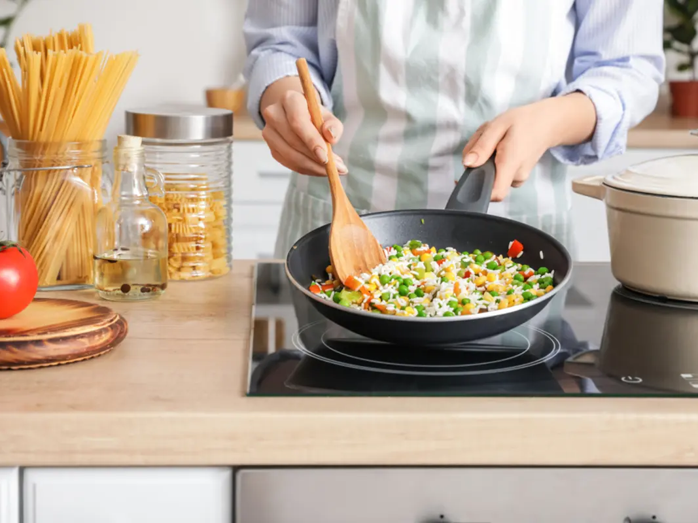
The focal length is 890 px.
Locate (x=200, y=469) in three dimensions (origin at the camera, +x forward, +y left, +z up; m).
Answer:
(0.71, 0.12, -0.17)

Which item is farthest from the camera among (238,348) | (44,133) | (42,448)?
(44,133)

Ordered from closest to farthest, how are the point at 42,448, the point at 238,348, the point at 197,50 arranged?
the point at 42,448, the point at 238,348, the point at 197,50

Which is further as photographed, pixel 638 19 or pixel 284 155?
pixel 638 19

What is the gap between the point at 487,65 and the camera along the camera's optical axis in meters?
1.36

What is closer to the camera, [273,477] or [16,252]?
[273,477]

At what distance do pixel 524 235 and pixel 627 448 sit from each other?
39cm

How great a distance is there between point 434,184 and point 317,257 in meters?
0.44

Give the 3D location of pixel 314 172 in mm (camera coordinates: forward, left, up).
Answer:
(1123, 44, 112)

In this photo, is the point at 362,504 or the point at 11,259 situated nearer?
the point at 362,504

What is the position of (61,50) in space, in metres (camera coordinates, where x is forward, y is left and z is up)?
(1.04, 0.34, 0.25)

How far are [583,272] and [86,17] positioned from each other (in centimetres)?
259

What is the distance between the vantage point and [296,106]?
3.68ft

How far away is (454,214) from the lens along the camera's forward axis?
1.06 metres

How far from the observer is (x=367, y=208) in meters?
1.43

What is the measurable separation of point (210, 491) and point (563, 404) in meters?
0.29

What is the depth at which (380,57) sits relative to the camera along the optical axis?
1385 millimetres

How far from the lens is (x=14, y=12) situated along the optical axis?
3.25 m

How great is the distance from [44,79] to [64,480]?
481 mm

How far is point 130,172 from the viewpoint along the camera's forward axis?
3.41 ft

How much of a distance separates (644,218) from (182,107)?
0.62m

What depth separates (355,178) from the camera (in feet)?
4.68

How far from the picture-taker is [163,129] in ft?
3.66
